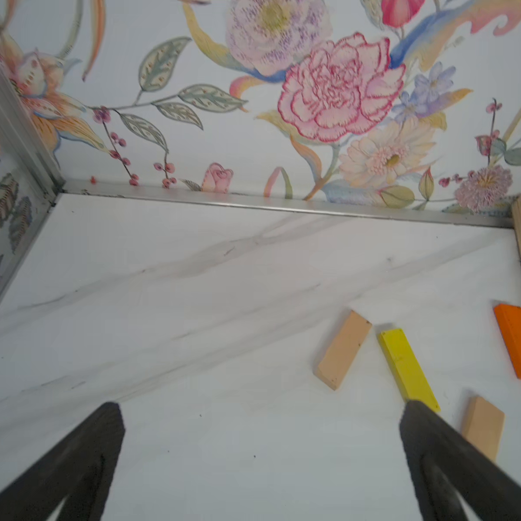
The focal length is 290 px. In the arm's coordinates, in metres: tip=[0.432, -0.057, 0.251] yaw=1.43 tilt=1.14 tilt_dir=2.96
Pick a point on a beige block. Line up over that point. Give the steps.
Beige block: at (344, 356)
Going straight down, the gripper lands at: (245, 473)
Error right in the picture ≈ 0.109 m
Error up in the picture ≈ 0.101 m
Picture right, in the arm's axes = (cos(yaw), sin(yaw)) = (cos(1.43), sin(1.43)) = (0.140, 0.990)
Picture up, in the arm's axes = (-sin(yaw), cos(yaw)) = (-0.990, 0.140)
Move = error right * picture right + error up * picture up = 0.109 * (0.140, 0.990) + 0.101 * (-0.990, 0.140) = (-0.085, 0.122) m
Goal = tip + move = (0.432, -0.057) + (-0.085, 0.122) = (0.347, 0.065) m
Length of the move = sqrt((-0.085)^2 + 0.122^2) = 0.149 m
Lined up to begin with (within 0.02 m)? 0.149 >= 0.02, so no
